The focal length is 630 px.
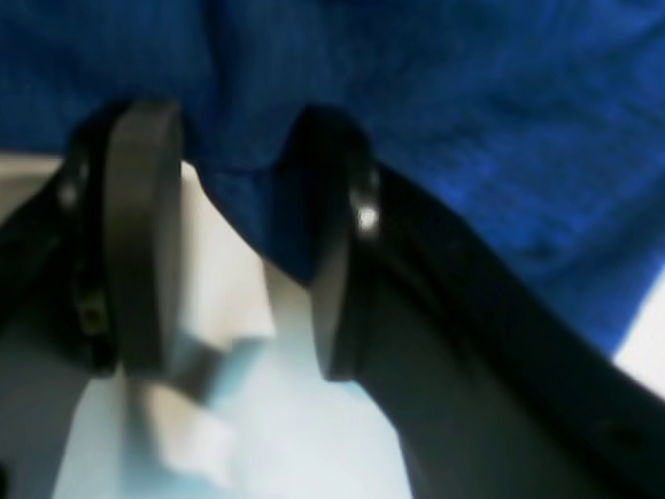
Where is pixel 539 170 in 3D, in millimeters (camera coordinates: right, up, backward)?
(35, 14, -117)

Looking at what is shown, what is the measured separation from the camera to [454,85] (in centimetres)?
11.3

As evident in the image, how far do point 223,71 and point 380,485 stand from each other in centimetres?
8.1

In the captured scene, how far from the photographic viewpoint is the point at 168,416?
0.116 meters

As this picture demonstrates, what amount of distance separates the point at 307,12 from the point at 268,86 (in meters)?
0.014

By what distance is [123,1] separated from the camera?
9.9 cm

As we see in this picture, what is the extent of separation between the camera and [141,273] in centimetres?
8.2

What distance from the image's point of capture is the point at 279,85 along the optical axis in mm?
106

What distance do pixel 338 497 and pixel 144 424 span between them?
3.9 cm

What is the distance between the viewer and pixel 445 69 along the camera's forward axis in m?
0.112

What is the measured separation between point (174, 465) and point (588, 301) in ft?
0.268

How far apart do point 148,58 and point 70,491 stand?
0.267 feet

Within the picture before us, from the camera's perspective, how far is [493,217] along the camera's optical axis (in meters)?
0.115

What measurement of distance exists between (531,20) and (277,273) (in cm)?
6.1

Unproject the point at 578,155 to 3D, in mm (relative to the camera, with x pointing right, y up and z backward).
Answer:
(42, 17, -118)

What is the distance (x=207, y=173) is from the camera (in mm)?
106

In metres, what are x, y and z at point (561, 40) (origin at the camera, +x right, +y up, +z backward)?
(0.039, 0.036, -0.114)

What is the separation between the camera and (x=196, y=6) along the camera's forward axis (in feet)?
0.335
